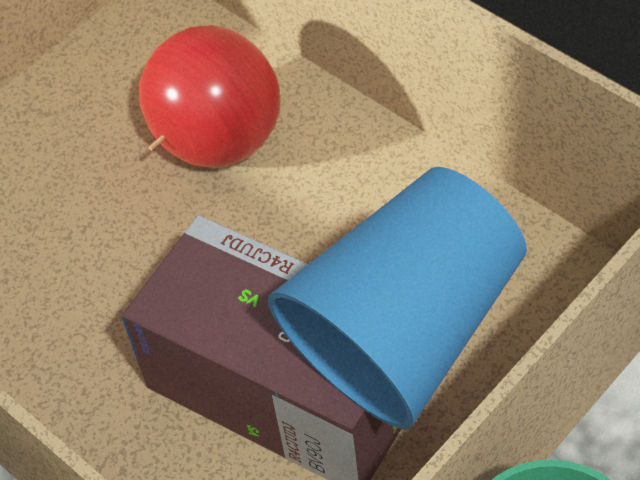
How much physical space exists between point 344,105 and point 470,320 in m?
0.262

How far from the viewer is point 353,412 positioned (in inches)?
24.41

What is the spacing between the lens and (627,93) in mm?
653

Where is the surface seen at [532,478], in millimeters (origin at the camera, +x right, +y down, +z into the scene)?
(86, 97, 571)

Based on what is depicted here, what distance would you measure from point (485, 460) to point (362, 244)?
107 millimetres

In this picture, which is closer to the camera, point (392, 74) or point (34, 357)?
point (34, 357)

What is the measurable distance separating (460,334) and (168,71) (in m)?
0.249

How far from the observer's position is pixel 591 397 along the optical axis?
68.4 cm

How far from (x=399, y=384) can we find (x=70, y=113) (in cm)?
35.0

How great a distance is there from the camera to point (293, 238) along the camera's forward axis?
76.4cm

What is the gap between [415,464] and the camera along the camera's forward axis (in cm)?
68.2

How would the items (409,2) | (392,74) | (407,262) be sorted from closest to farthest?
(407,262)
(409,2)
(392,74)

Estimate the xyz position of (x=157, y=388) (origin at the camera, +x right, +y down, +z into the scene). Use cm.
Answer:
(-8.2, 7.5, 70.9)

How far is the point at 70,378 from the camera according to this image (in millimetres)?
724

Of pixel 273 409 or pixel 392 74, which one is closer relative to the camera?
pixel 273 409

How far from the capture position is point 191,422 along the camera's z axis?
2.309 ft

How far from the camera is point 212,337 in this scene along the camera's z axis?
0.648 metres
